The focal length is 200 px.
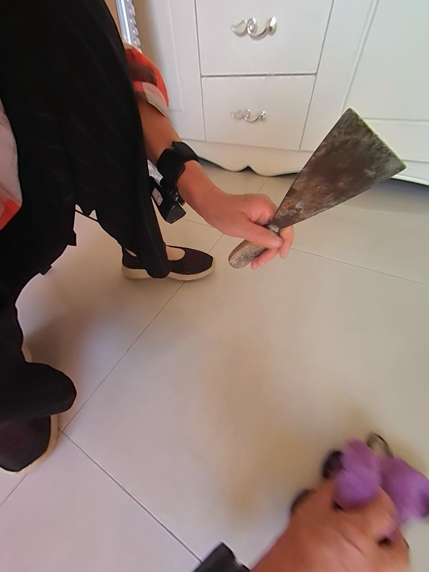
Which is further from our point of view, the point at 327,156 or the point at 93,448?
the point at 93,448

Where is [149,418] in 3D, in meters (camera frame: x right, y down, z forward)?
(-0.113, 0.230, 0.355)

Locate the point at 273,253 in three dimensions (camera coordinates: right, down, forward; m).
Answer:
(0.075, -0.041, 0.259)

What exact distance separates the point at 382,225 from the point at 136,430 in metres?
1.069

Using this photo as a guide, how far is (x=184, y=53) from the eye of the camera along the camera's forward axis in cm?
71.8

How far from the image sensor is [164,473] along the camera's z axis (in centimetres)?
30.2

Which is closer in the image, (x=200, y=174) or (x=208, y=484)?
(x=200, y=174)

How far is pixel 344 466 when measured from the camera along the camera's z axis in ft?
0.813

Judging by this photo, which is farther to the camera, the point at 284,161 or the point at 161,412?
the point at 284,161

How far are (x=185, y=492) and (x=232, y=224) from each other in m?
0.370

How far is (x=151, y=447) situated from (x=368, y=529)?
282mm

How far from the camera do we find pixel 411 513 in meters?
0.243

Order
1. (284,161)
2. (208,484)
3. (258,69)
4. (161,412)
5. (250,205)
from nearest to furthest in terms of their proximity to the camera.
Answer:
(250,205)
(208,484)
(161,412)
(258,69)
(284,161)

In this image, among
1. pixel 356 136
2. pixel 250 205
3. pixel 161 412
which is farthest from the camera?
pixel 161 412

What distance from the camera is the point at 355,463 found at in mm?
246

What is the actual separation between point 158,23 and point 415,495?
130.8 centimetres

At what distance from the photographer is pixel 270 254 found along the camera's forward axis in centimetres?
26.0

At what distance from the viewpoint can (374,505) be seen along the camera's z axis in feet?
0.727

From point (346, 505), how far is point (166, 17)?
49.09 inches

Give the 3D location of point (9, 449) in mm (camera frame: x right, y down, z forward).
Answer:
(-294, 234, 293)

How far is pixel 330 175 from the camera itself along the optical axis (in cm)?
18.3

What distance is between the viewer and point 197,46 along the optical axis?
0.686 m

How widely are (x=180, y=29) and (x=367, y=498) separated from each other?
1.205 meters
